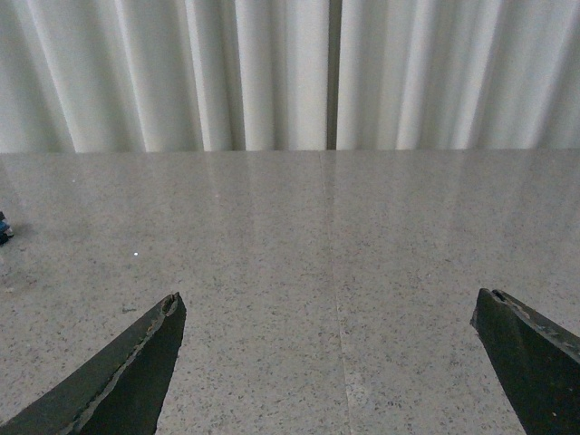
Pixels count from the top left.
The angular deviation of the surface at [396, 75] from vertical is 3°.
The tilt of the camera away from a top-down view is 60°.
